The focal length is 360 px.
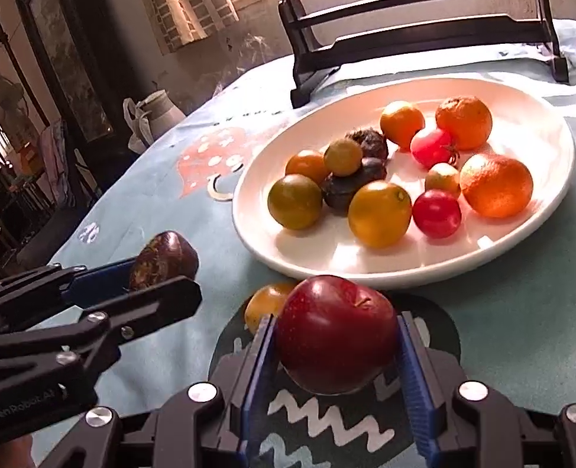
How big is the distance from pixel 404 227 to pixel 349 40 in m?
0.367

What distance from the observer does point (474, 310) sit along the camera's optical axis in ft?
0.540

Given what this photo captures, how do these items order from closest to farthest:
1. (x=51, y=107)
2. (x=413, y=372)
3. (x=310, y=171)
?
(x=413, y=372), (x=310, y=171), (x=51, y=107)

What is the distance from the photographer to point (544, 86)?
29.3 cm

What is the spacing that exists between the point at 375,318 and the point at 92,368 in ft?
0.301

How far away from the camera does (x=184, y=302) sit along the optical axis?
5.95 inches

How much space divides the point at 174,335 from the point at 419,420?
20.4cm

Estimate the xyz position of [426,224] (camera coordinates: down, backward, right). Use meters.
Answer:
(-0.005, -0.193, 0.077)

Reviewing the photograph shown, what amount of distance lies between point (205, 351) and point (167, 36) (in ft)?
3.908

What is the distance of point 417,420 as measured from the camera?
0.077 meters

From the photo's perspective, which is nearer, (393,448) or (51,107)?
(393,448)

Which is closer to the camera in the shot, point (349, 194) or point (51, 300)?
point (51, 300)

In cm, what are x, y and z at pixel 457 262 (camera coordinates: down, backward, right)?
(1.3, -15.0, 7.5)

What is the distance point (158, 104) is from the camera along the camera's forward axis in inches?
39.35

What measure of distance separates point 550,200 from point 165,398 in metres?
0.249

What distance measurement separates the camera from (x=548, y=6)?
27.6 centimetres

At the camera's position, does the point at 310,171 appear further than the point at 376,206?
Yes

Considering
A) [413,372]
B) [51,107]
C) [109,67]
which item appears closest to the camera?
[413,372]

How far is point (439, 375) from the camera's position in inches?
3.19

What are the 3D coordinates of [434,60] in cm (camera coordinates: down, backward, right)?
(-24.0, -42.8, 19.3)

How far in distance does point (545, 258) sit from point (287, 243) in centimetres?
16.5

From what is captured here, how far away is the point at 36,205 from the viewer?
8.766ft

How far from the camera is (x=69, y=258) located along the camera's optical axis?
1.320ft
